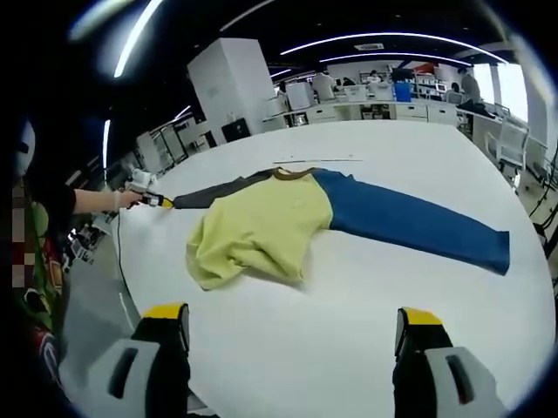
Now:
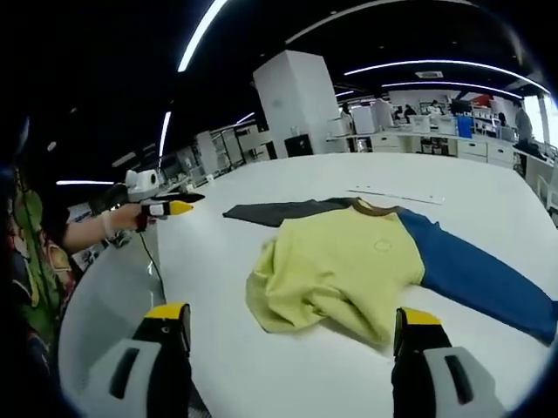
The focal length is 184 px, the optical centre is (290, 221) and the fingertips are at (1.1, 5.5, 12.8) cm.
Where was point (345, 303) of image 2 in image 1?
[258, 252]
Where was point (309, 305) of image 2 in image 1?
[231, 259]
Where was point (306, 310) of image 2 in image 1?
[229, 264]
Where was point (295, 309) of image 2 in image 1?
[221, 265]
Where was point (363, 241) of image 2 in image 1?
[279, 202]
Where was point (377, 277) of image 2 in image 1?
[288, 228]
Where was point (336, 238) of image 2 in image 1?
[257, 204]
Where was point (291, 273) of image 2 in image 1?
[218, 239]
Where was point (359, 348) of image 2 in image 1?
[277, 288]
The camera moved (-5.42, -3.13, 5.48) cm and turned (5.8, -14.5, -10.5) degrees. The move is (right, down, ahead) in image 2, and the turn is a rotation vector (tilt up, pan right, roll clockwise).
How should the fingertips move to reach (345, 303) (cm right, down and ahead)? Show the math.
Same point in image 1: (258, 252)
Lens distortion: too large to triangulate
Depth: about 18.9 cm
Right of the camera: about 6.3 cm
Down from the camera: about 9.4 cm
From the fingertips = (right, down, depth) - fingertips = (6.3, 9.4, 18.9) - (1.1, 5.5, 12.8) = (5.2, 3.9, 6.1) cm
Between the fingers? no
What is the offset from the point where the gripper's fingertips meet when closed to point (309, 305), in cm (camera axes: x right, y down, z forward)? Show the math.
Same point in image 1: (231, 259)
Lens distortion: too large to triangulate
Depth: about 20.6 cm
Right of the camera: about 2.3 cm
Down from the camera: about 10.1 cm
From the fingertips = (right, down, depth) - fingertips = (2.3, 10.1, 20.6) - (1.1, 5.5, 12.8) = (1.2, 4.6, 7.8) cm
Between the fingers? no
